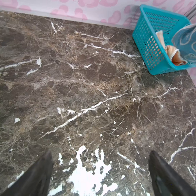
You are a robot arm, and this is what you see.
Would the gripper still be short of the teal basket located at column 147, row 44 after advancing 0.95 meters in the direction it points? Reply YES or NO. -> NO
Gripper needs to go left or right to reach the teal basket located at column 147, row 44? -> right
